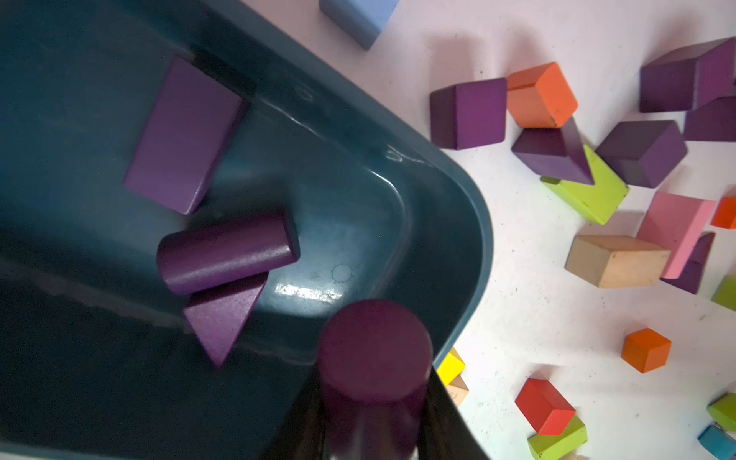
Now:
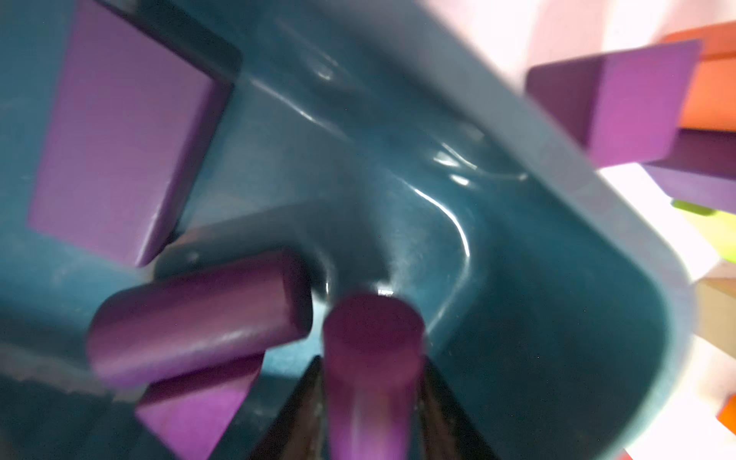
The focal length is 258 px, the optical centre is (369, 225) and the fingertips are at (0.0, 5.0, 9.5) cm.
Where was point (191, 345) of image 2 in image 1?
[224, 261]
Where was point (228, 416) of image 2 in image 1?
[244, 313]
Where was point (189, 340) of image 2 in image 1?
[223, 258]
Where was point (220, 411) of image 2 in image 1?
[239, 309]
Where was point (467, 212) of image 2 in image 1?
[401, 184]
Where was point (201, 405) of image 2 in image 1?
[227, 305]
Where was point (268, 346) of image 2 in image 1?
[272, 268]
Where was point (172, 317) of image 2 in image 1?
[212, 243]
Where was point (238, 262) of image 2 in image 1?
[252, 213]
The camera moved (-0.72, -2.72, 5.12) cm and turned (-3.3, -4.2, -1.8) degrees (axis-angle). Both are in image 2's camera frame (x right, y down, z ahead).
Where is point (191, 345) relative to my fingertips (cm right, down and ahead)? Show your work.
Match in image 1: (224, 261)
Lens distortion: small
Without the rotation = (224, 261) rotated by (3.3, 4.2, 1.8) degrees = (248, 241)
Parallax in y = 241 - 345 = -104 px
Pixels from centre = 241 - 225 = 16 px
Depth = (focal length * move down - pixels from centre * move ahead) / parallax = (258 * (-2.72) - 16 * 5.12) / (-104) = (-701.76 - 81.92) / (-104) = -783.68 / (-104) = 7.5 cm
Right of the camera: about -5.2 cm
Down from the camera: about 3.3 cm
From the fingertips = (right, down, depth) - fingertips = (-5.2, 3.3, 7.5) - (0.0, 5.0, 9.5) = (-5.2, -1.7, -2.0) cm
Between the fingers? no
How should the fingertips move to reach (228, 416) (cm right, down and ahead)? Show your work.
Match in image 1: (244, 313)
Lens distortion: small
Without the rotation = (244, 313) rotated by (3.3, 4.2, 1.8) degrees = (266, 291)
Parallax in y = 291 - 416 = -125 px
Pixels from centre = 291 - 225 = 66 px
Depth = (focal length * move down - pixels from centre * move ahead) / parallax = (258 * (-2.72) - 66 * 5.12) / (-125) = (-701.76 - 337.92) / (-125) = -1039.68 / (-125) = 8.3 cm
Right of the camera: about -4.6 cm
Down from the camera: about 5.8 cm
From the fingertips = (right, down, depth) - fingertips = (-4.6, 5.8, 8.3) - (0.0, 5.0, 9.5) = (-4.6, 0.8, -1.2) cm
Between the fingers? maybe
